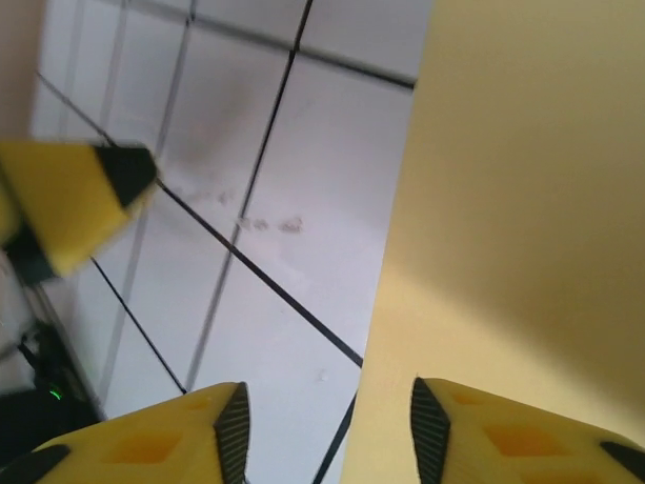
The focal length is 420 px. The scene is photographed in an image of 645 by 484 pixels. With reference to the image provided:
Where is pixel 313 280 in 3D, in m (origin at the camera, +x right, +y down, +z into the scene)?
(-0.004, 0.017, 0.179)

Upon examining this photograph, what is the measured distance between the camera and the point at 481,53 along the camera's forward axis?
0.428 feet

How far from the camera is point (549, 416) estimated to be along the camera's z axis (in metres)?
0.07

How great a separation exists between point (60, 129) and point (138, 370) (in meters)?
0.27

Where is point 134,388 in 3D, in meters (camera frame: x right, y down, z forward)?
(-0.136, 0.106, 0.297)

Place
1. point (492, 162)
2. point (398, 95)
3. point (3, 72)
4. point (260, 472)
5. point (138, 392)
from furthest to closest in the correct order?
point (3, 72) → point (138, 392) → point (260, 472) → point (398, 95) → point (492, 162)

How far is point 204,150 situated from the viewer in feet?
0.77

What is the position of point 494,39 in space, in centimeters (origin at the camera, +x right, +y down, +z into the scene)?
(5.3, -6.2, 12.8)

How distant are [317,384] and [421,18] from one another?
0.15m

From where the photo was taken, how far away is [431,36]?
142 millimetres

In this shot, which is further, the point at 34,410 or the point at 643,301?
the point at 34,410

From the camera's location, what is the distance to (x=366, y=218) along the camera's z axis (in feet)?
0.52

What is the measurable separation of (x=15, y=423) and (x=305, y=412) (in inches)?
11.30

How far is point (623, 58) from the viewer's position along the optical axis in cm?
10.6

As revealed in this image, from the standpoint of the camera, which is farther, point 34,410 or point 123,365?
point 34,410

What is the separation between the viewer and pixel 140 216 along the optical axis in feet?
0.95

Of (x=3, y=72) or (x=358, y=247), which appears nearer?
(x=358, y=247)

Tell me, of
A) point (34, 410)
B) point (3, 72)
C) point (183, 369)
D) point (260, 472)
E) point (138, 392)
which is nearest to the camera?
point (260, 472)

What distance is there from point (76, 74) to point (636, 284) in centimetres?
44.3

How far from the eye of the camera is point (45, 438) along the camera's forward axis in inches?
13.13

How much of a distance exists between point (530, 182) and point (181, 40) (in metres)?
0.22

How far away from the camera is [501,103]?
0.414 feet
